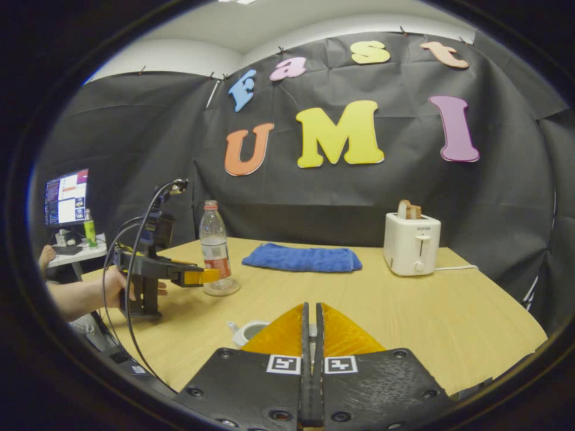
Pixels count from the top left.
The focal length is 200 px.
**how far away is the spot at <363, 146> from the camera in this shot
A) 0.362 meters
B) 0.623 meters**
B

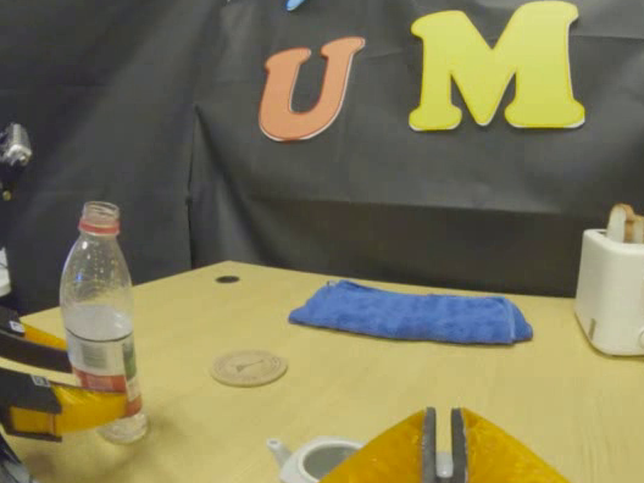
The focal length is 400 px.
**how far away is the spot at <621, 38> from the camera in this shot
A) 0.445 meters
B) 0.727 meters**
A

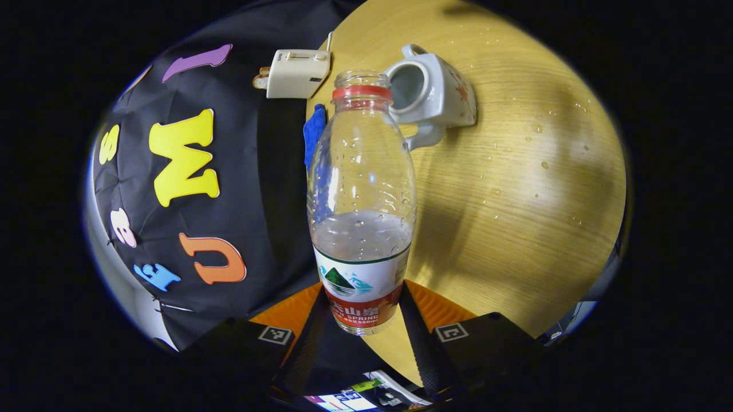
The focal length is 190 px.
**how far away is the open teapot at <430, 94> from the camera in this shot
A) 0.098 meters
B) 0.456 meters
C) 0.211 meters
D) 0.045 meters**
A

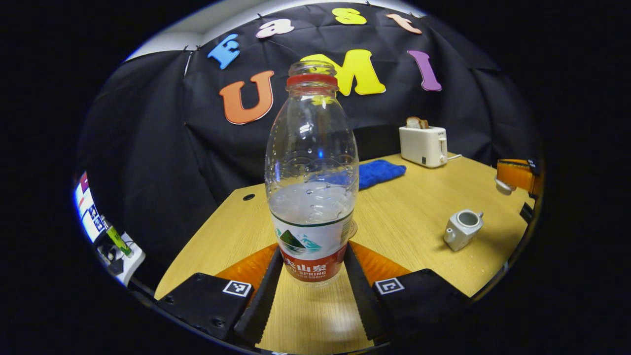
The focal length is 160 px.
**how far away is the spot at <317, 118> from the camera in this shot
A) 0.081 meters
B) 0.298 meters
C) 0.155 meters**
A

